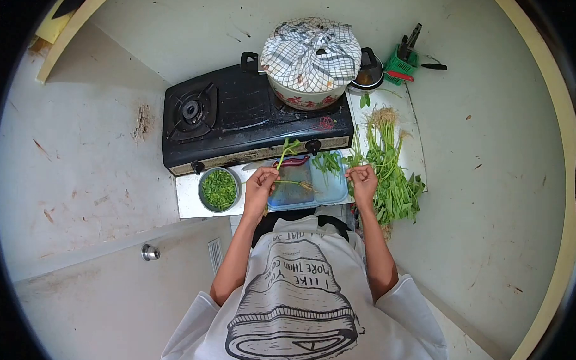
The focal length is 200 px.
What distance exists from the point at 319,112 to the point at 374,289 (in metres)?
0.545

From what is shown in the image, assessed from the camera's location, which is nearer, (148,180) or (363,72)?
(148,180)

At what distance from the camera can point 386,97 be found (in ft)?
2.350

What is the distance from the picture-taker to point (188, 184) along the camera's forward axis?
2.457ft

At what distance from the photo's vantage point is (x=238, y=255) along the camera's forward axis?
1.374 feet

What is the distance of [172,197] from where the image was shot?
0.716 metres

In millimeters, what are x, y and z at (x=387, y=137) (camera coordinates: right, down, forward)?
(382, -166, 670)

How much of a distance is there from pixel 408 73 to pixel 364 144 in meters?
0.384

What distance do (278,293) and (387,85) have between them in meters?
0.888

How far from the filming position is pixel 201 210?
2.447 feet

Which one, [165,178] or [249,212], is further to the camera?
[165,178]

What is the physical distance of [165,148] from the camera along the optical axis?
0.635 metres

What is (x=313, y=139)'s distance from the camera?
2.024ft

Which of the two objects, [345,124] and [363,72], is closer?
[345,124]

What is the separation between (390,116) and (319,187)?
1.312ft

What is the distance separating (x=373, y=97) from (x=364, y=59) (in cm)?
31.3

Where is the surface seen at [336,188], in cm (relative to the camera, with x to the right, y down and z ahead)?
(17.7, 3.2, 69.6)

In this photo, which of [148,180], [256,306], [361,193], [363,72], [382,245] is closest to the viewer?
[256,306]

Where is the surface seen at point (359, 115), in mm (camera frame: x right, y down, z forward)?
(286, -260, 714)

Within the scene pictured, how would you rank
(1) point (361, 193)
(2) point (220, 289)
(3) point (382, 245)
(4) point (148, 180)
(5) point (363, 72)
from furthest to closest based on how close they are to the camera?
(5) point (363, 72) → (4) point (148, 180) → (1) point (361, 193) → (3) point (382, 245) → (2) point (220, 289)

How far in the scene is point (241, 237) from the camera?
42.9 centimetres

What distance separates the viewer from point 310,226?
0.505 metres

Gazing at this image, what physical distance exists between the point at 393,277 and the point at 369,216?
183mm
